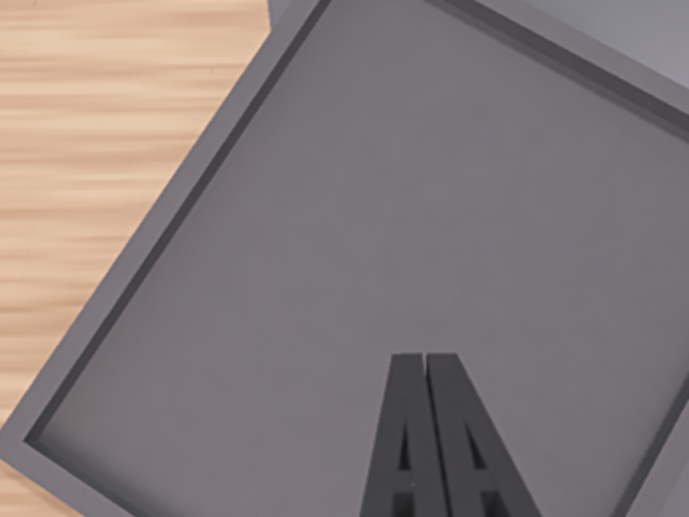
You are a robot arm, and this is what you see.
Query: What is the distance between the camera and the tray @ 414,233?
Result: about 243 mm
Query: Let me know the depth of the surface at 93,454.
Result: about 233 mm
Query: The surface at 668,235 — depth?
Result: about 239 mm
Query: Can you tell how far the surface at 28,76 is from the camera?
Result: about 265 mm
